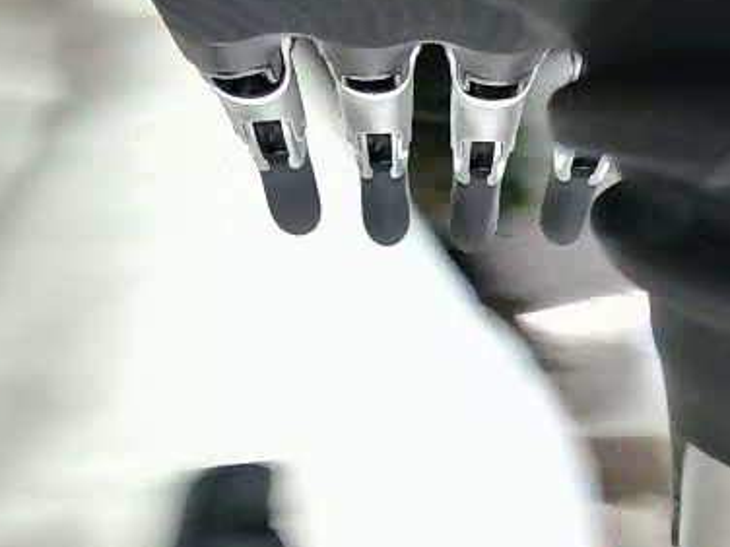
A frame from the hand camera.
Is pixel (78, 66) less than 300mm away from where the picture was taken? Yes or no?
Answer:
no
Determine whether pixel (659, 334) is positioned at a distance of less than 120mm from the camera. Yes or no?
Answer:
yes
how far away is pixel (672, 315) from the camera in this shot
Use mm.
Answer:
Approximately 61mm.
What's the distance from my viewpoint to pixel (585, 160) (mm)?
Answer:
About 145mm from the camera.
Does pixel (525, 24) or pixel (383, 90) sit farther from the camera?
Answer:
Pixel (383, 90), by depth.
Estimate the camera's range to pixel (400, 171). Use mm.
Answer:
I'd say 177mm.
